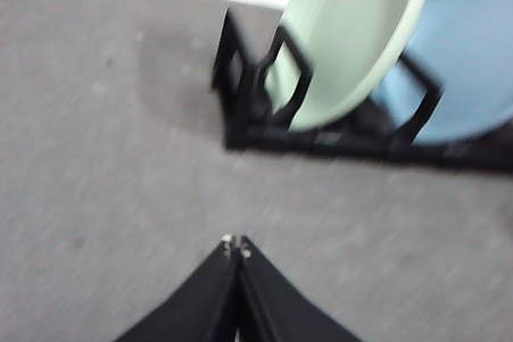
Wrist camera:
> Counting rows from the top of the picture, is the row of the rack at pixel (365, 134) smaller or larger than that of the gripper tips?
The row number is smaller for the rack at pixel (365, 134).
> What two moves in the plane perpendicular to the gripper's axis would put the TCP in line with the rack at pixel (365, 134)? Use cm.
Shift 11.7 cm right and 7.9 cm down.
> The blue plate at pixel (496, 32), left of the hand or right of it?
Right, judging by the image.
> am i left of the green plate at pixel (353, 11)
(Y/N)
Y
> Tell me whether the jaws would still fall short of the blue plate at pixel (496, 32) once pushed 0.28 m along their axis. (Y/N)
Y
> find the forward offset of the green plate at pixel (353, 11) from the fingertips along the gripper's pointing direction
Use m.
Approximately 0.352 m.
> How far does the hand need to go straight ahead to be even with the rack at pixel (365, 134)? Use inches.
Approximately 13.0 in.
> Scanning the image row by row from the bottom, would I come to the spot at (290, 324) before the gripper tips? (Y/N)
Y.
